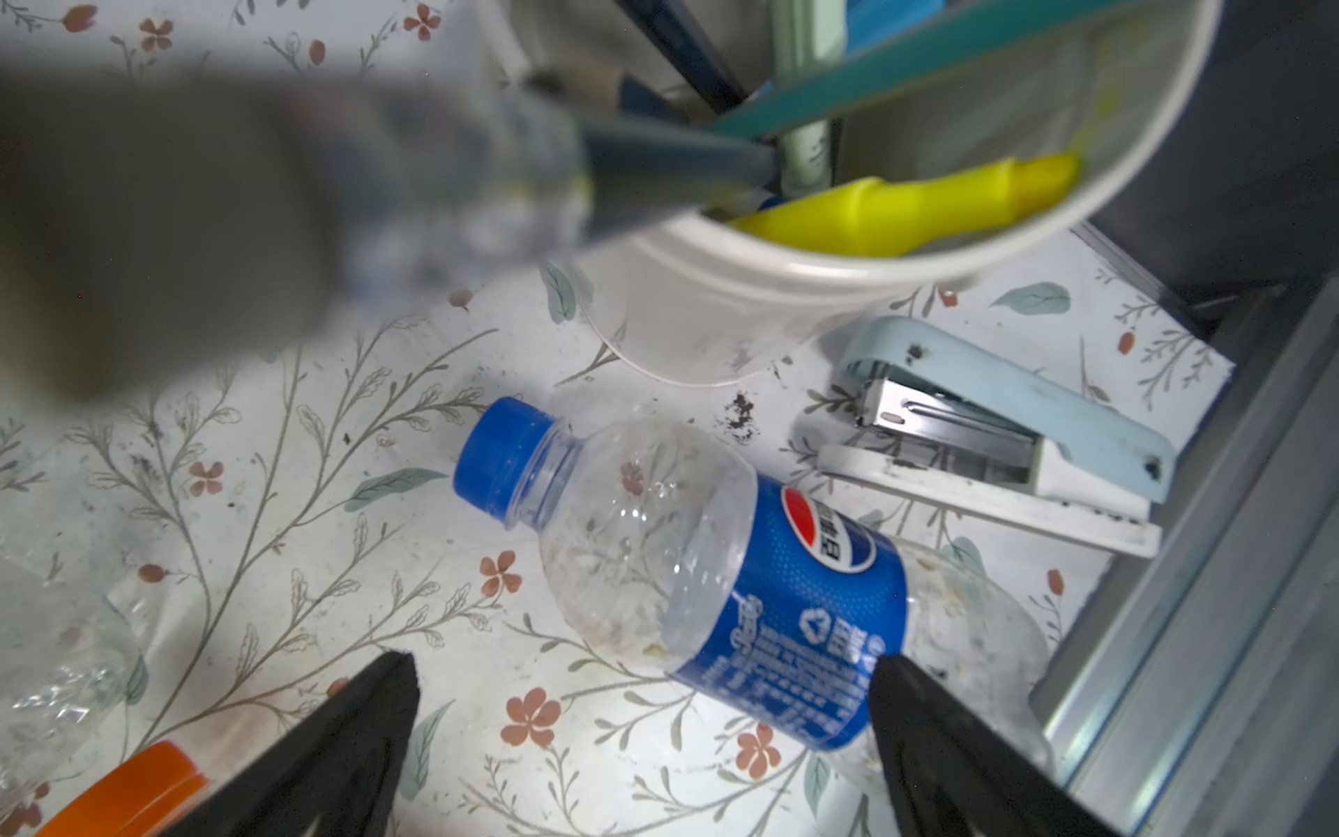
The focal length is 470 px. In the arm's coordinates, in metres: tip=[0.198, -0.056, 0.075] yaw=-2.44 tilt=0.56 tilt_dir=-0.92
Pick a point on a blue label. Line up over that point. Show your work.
Blue label: pixel (811, 620)
Going straight down, the gripper lands at: (634, 582)
Offset right in the picture ≈ 0.039 m
Offset up in the picture ≈ 0.008 m, after correcting for the viewing angle (in raw pixels, the point is below the landing spot)
Picture right, in the arm's axes = (cos(yaw), sin(yaw)) = (cos(-2.44), sin(-2.44)) = (-0.764, -0.645)
Picture up, in the arm's axes = (-sin(yaw), cos(yaw)) = (0.645, -0.764)
Move = offset right × picture right + offset up × picture up = 0.039 × (-0.764, -0.645) + 0.008 × (0.645, -0.764) = (-0.025, -0.031) m
Goal = tip + move = (0.198, -0.056) + (-0.025, -0.031) = (0.173, -0.087) m
Length of the move = √((-0.025)² + (-0.031)²) = 0.040 m
Lined up to begin with (within 0.02 m)? 0.040 ≥ 0.02, so no
